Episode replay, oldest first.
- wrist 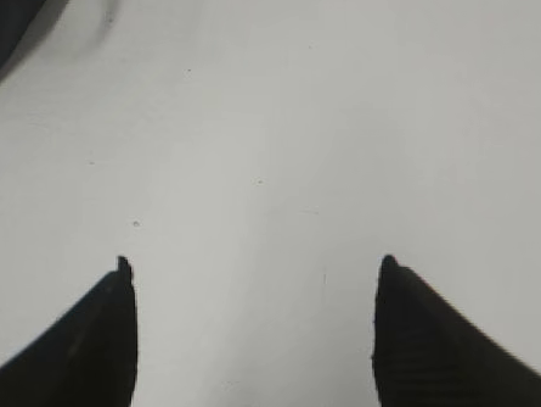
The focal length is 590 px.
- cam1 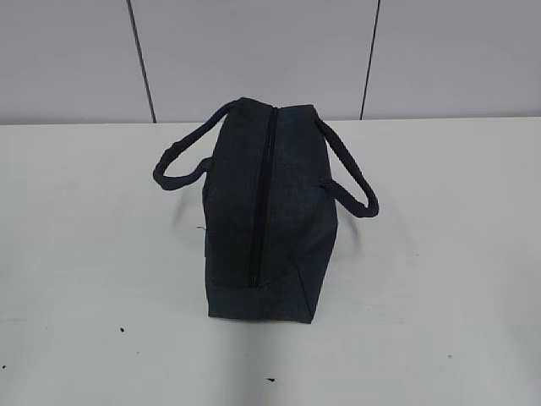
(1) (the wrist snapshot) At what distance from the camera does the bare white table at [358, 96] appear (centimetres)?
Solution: 45.1
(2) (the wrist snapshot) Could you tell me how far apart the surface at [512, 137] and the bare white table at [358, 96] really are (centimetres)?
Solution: 11.5
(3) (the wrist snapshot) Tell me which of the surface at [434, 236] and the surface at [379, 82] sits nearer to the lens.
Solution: surface at [434, 236]
